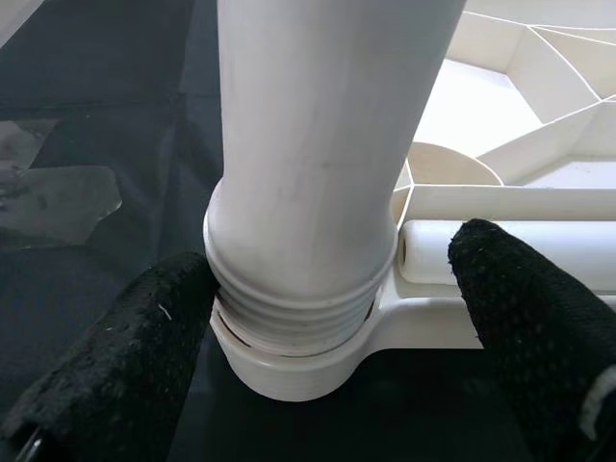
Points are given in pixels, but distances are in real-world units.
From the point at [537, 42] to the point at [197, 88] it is 9.0 in.
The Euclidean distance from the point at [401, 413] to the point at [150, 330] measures 3.9 in.
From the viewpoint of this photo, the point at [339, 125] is 2.4 in away.
